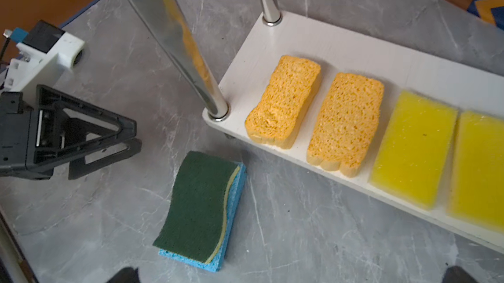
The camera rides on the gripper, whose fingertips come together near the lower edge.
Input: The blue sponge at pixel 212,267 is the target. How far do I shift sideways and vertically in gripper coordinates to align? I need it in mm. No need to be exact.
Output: 94 mm left, then 223 mm down
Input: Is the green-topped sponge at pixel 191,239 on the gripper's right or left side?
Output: Left
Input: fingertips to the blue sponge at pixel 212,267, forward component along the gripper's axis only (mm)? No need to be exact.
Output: 176 mm
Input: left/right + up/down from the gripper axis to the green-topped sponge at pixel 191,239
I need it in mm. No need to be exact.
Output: 113 mm left, then 182 mm down
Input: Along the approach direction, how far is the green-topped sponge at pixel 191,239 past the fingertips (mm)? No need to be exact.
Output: 178 mm
